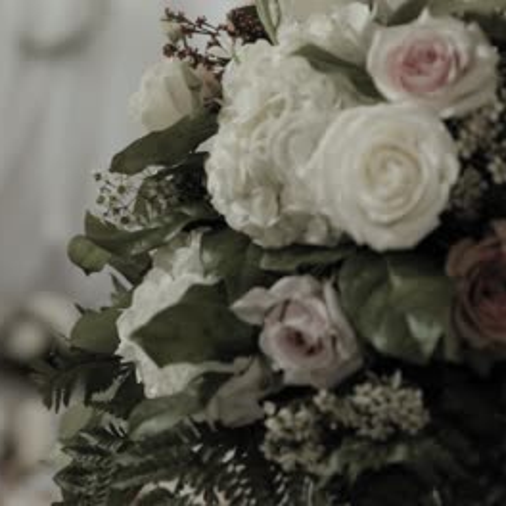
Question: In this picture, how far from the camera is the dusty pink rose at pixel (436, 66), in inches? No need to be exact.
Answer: Looks like 36 inches.

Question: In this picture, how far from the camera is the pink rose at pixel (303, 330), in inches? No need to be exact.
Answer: Looks like 37 inches.

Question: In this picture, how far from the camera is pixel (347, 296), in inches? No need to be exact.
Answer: Looks like 37 inches.

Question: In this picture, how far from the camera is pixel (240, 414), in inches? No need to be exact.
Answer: Looks like 38 inches.

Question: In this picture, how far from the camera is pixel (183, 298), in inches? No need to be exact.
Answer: Looks like 39 inches.

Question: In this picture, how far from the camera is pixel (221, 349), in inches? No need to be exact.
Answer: Looks like 38 inches.

